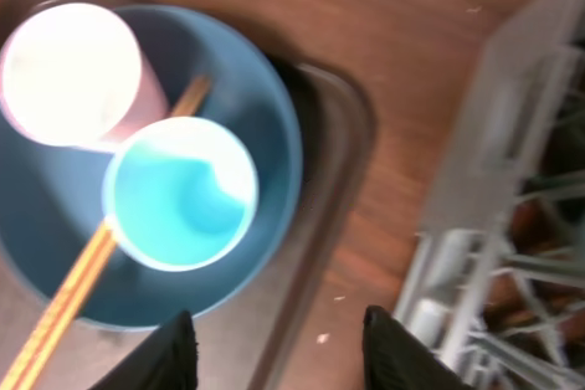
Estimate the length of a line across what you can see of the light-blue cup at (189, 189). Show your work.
Real span: about 7.9 cm
Endpoints: (111, 227), (251, 160)
Span in the image = sqrt((251 - 111)^2 + (227 - 160)^2) = 155 px
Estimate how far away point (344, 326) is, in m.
0.280
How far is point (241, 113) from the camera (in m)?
0.287
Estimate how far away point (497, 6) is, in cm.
29.3
